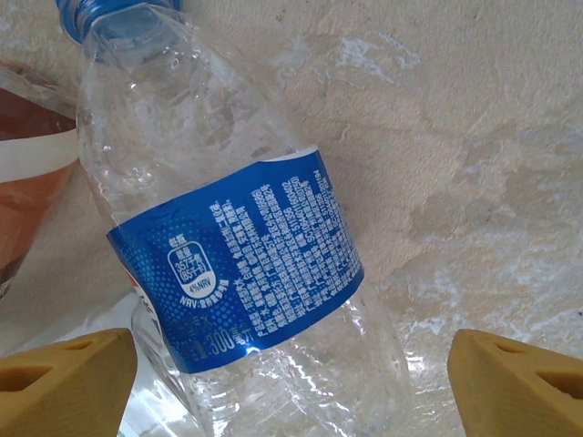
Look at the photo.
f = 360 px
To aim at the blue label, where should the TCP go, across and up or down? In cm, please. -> 1.2 centimetres left and 2.6 centimetres up.
